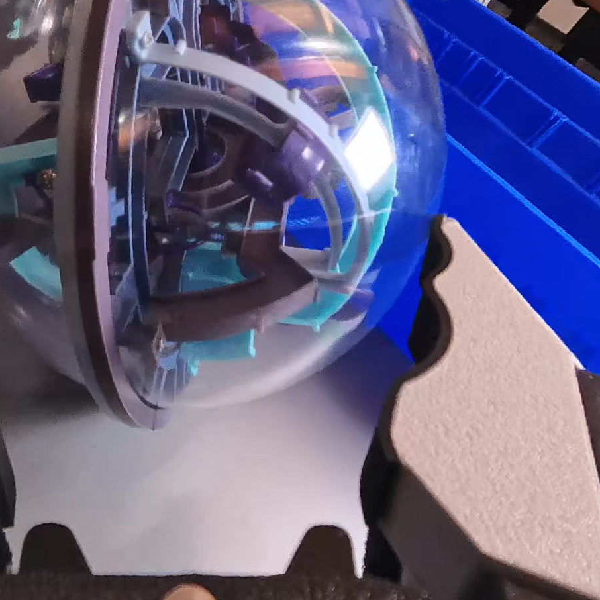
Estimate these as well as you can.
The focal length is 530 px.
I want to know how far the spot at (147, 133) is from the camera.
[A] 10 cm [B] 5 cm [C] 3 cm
A
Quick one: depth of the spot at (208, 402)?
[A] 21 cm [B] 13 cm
B
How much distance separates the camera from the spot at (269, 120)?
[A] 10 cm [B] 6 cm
A
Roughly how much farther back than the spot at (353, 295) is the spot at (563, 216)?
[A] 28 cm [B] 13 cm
A
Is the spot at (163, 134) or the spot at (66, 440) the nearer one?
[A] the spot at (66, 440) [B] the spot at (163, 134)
B
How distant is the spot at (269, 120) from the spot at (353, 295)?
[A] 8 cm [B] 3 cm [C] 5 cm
C
